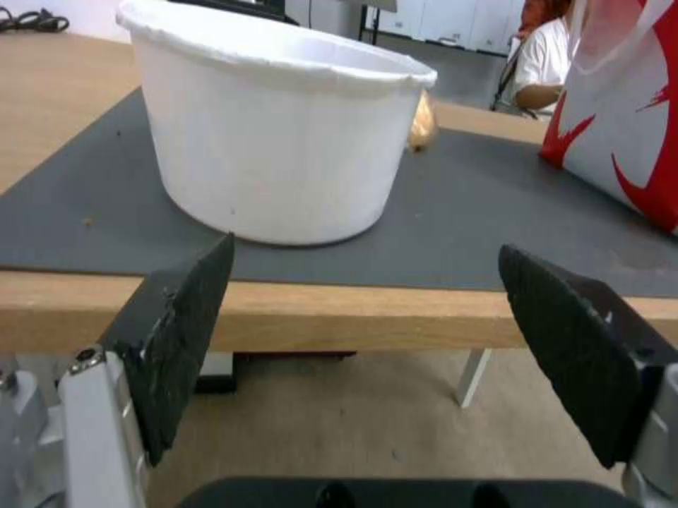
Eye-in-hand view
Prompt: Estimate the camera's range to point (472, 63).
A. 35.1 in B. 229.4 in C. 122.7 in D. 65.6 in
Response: C. 122.7 in

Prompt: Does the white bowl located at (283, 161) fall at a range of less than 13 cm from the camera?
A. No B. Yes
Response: A. No

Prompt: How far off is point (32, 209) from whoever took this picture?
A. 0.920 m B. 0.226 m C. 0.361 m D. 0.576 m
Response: B. 0.226 m

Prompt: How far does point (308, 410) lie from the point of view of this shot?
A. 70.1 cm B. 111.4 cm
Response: B. 111.4 cm

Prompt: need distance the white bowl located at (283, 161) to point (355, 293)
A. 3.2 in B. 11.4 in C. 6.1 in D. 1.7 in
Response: A. 3.2 in

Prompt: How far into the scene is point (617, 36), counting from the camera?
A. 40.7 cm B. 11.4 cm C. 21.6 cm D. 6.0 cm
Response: A. 40.7 cm

